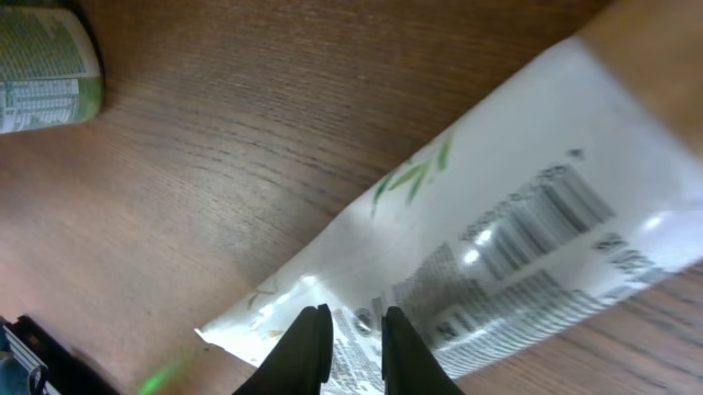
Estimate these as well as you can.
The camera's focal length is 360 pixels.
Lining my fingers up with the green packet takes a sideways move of 15.0 cm left.
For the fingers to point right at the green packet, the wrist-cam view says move up.
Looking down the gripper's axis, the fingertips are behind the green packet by 11.1 cm.
